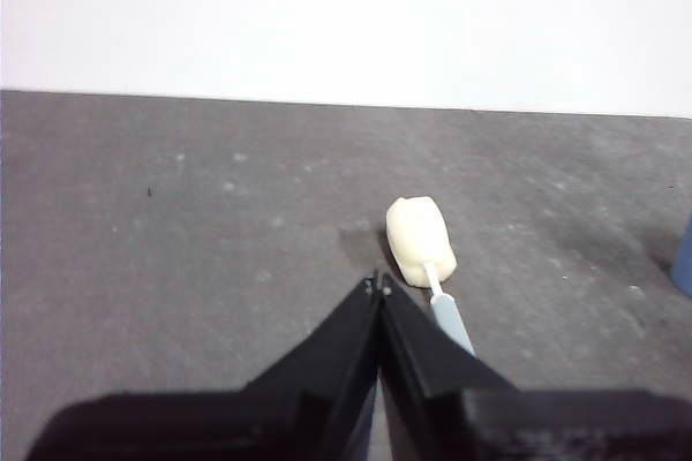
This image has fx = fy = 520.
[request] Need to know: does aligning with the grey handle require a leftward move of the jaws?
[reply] No
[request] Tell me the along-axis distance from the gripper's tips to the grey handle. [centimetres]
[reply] 23.2 cm
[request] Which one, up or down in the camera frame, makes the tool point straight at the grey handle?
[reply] Down
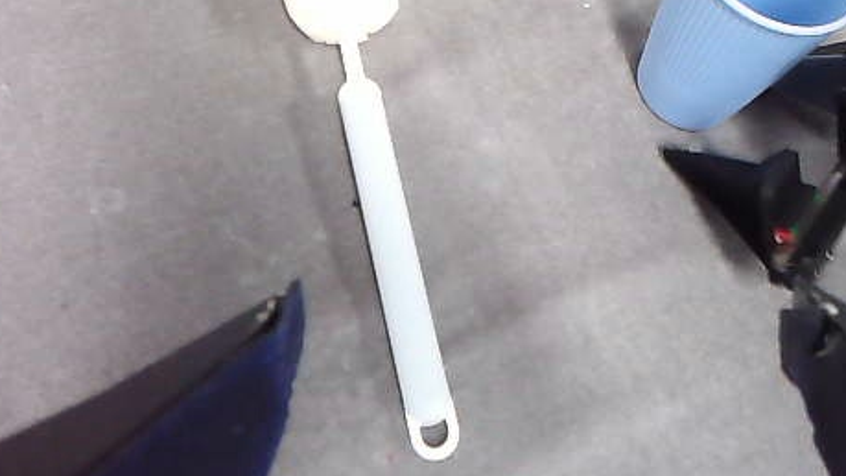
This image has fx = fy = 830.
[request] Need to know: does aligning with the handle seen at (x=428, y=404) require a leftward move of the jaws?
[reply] Yes
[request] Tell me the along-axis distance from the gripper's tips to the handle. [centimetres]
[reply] 16.0 cm
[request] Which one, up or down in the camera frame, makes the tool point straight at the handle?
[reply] Down
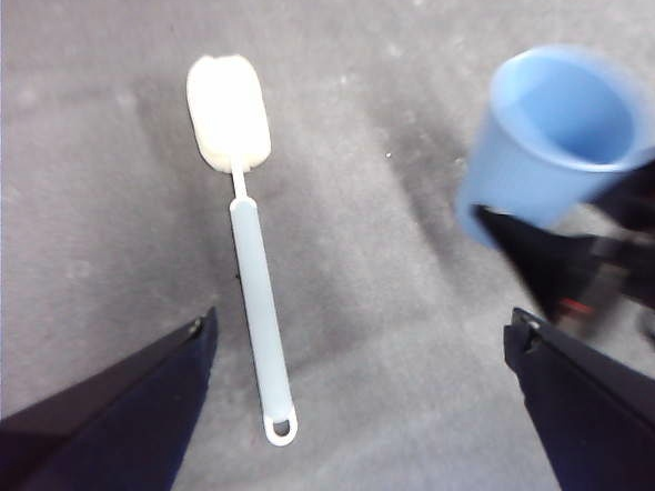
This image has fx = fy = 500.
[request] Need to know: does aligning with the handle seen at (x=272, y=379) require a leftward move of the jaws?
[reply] Yes
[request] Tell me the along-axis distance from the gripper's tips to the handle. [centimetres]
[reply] 15.0 cm
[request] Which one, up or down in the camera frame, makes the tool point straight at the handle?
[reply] Down
